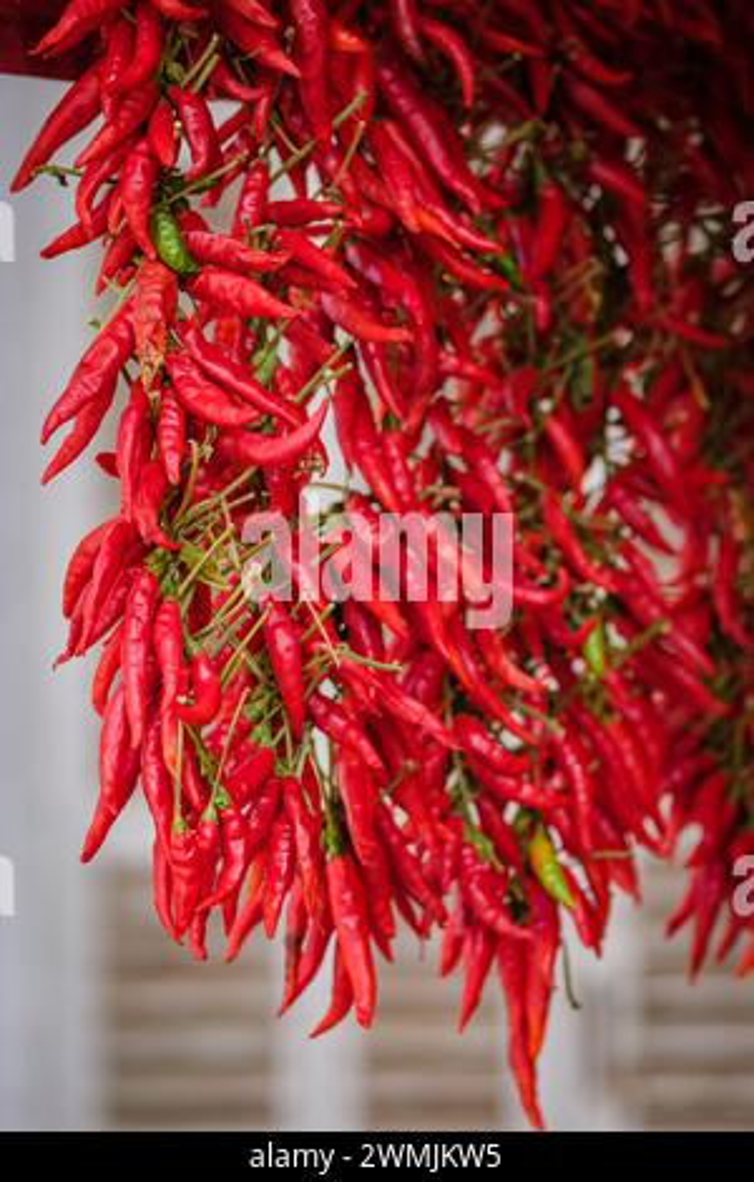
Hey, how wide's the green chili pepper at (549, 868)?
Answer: I'd say 0.9 cm.
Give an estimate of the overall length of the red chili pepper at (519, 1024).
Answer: Somewhere around 7.1 cm.
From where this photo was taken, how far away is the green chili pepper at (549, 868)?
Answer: Depth: 96.5 cm.
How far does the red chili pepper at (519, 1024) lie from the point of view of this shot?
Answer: The depth is 96.8 cm.
